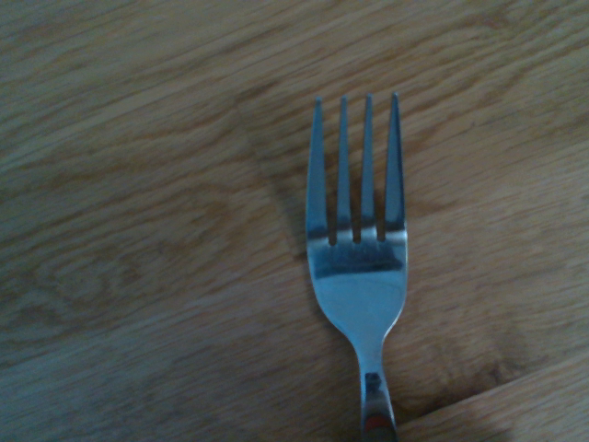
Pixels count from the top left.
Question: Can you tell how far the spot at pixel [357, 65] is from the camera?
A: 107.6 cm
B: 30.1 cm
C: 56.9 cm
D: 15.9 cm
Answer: D

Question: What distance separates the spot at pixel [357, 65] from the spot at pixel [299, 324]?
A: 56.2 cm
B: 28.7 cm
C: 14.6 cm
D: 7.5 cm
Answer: D

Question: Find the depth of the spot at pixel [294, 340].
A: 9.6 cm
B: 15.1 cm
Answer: B

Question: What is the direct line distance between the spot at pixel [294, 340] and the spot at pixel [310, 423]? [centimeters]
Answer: 2.2 cm

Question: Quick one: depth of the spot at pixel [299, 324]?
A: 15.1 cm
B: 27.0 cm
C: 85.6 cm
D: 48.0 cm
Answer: A

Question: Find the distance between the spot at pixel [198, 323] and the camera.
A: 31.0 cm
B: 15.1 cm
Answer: B

